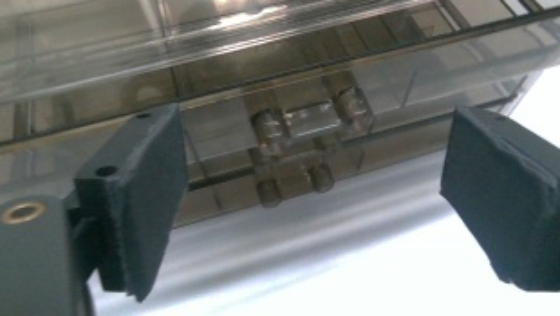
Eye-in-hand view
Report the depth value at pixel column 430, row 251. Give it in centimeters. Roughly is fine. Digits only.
18

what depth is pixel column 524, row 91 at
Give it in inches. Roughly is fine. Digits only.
7

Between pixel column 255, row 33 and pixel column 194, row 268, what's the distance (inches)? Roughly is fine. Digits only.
4

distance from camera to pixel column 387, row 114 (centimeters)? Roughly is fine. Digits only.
16

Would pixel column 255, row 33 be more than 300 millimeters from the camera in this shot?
no

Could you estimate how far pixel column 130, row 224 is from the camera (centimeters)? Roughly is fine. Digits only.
8

